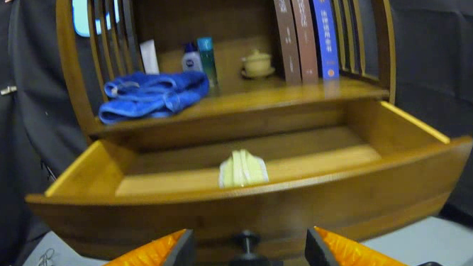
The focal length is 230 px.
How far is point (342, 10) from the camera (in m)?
0.406
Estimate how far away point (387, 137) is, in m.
0.329
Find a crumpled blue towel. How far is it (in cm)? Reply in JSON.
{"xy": [154, 93], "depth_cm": 38.2}
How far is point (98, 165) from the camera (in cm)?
32.5
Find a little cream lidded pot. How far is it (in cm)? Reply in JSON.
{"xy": [258, 64], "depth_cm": 54.6}
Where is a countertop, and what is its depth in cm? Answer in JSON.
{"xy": [281, 99], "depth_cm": 35.9}
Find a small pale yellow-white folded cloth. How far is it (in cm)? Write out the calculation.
Pixel: (242, 168)
Edges: (219, 171), (265, 164)
Size in pixels = √((265 - 219)² + (171 - 164)²) = 47 px
True size ≈ 7.3 cm
Distance from the camera = focal length · true size / size in pixels = 230 · 7.3 / 47 = 35.7 cm
